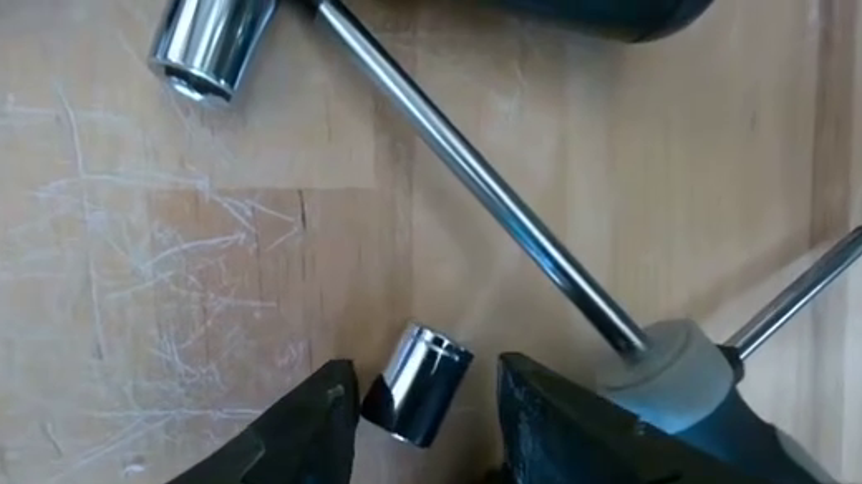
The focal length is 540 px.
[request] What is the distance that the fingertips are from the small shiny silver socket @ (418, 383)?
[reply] Estimated at 0.5 cm.
